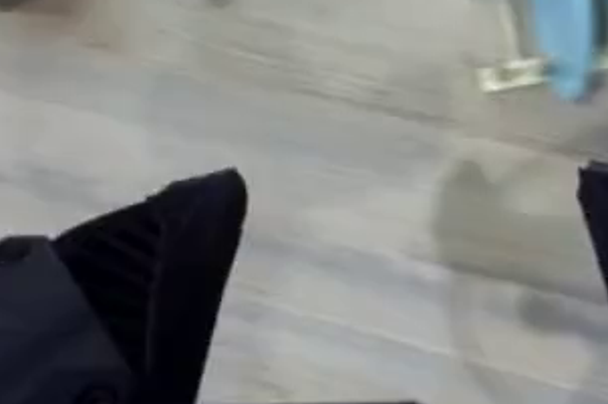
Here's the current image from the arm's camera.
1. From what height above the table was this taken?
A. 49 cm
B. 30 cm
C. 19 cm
A
